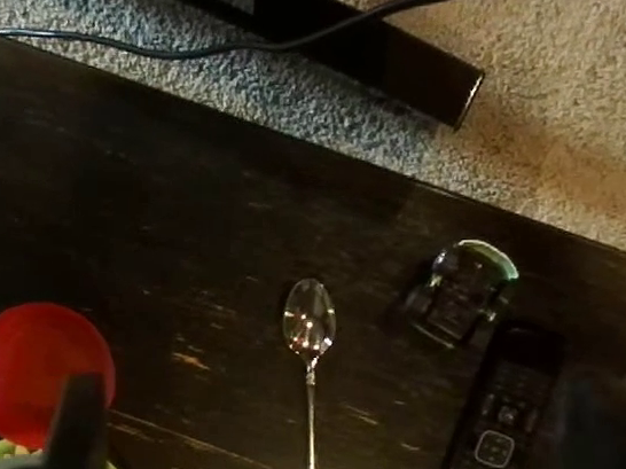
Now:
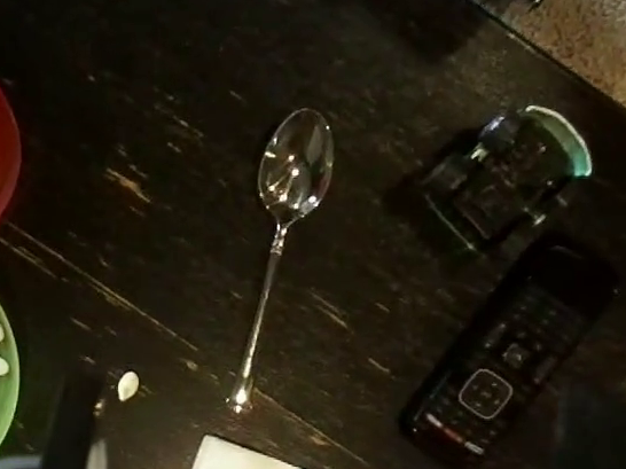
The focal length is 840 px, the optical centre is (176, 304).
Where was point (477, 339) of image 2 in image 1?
[476, 410]
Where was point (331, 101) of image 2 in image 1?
[321, 266]
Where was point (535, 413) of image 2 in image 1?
[537, 451]
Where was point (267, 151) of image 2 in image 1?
[286, 312]
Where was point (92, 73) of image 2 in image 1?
[146, 289]
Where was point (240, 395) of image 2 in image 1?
out of view
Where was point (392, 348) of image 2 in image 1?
[416, 431]
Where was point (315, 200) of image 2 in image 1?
[329, 340]
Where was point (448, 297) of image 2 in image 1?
[446, 383]
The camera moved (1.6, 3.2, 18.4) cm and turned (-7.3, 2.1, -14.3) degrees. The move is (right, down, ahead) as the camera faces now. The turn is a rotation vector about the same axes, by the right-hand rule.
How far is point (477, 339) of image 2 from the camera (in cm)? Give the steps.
Match in image 1: (476, 410)
Lens distortion: small
Without the rotation = (476, 410) rotated by (7.3, -2.1, 14.3) degrees = (417, 368)
Shift in x = 417 − 477 = -60 px
Pixels from centre = 417 − 176 = 241 px
Depth = (focal length × move right − pixels from centre × move ahead) ÷ shift = (840 × 1.6 − 241 × 18.4) ÷ (-60) = (1344 − 4434.4) ÷ (-60) = -3090.4 ÷ (-60) = 51.5 cm
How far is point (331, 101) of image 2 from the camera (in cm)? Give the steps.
Match in image 1: (321, 266)
Lens distortion: small
Without the rotation = (321, 266) rotated by (7.3, -2.1, 14.3) degrees = (309, 193)
Shift in y = 193 − 101 = 92 px
Pixels from centre = 193 − 304 = -111 px
Depth = (focal length × move down − pixels from centre × move ahead) ÷ shift = (840 × 3.2 − (-111) × 18.4) ÷ 92 = (2688 − (-2042.4)) ÷ 92 = 4730.4 ÷ 92 = 51.4 cm
